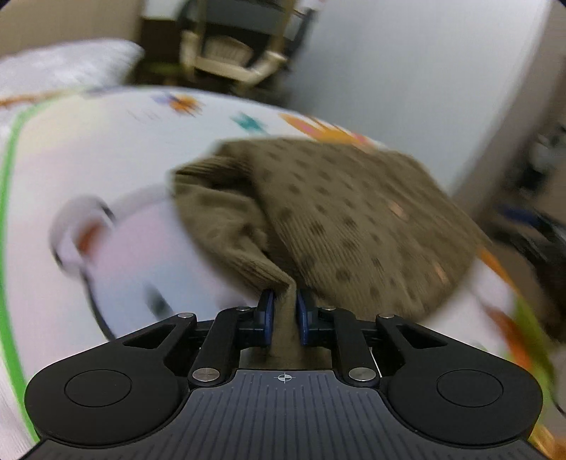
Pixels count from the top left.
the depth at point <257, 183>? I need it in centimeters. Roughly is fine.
about 19cm
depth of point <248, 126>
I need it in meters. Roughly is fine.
about 0.36m
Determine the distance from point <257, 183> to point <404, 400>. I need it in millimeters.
about 165mm
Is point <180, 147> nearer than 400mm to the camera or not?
yes
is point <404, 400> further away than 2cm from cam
yes
